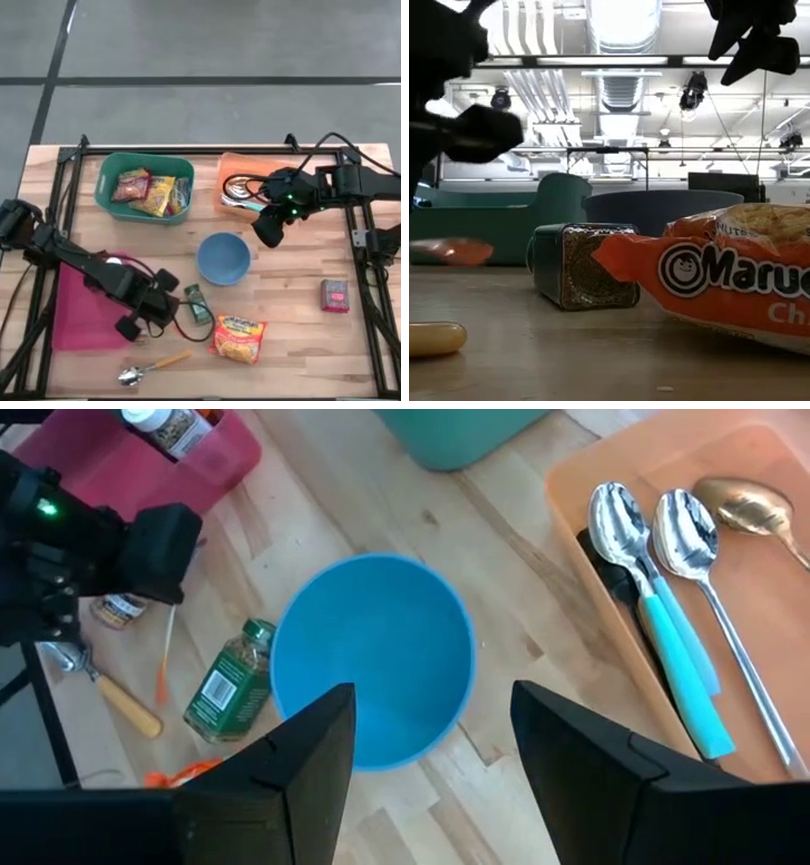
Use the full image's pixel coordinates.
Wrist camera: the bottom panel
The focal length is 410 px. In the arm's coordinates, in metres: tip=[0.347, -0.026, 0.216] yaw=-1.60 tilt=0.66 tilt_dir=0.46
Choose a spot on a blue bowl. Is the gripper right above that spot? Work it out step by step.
Blue bowl: pixel (374, 656)
Where the gripper would land: (518, 717)
Error right in the image ≈ -0.113 m
Error up in the image ≈ 0.050 m
Image right, in the arm's axes = (cos(yaw), sin(yaw)) = (cos(-1.60), sin(-1.60)) = (-0.029, -1.000)
Image up, in the arm's axes = (-sin(yaw), cos(yaw)) = (1.000, -0.029)
Move = error right × image right + error up × image up = -0.113 × (-0.029, -1.000) + 0.050 × (1.000, -0.029) = (0.053, 0.112) m
Goal = tip + move = (0.347, -0.026) + (0.053, 0.112) = (0.400, 0.086) m
Length of the move = √(0.053² + 0.112²) = 0.124 m
Lined up (within 0.02 m)? 0.124 ≥ 0.02, so no
